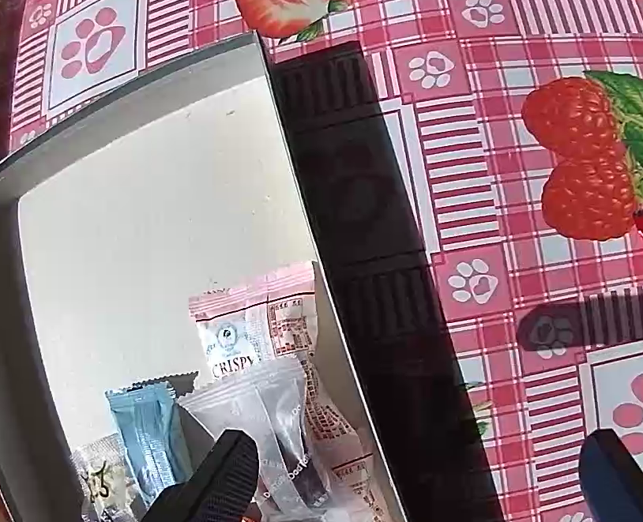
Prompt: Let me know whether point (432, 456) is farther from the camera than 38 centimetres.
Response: No

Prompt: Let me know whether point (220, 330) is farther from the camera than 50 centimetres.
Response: No

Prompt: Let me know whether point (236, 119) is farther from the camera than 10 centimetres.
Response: Yes

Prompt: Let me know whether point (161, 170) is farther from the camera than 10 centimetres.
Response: Yes

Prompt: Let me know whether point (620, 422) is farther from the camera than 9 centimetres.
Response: Yes

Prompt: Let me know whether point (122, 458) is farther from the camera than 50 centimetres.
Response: No

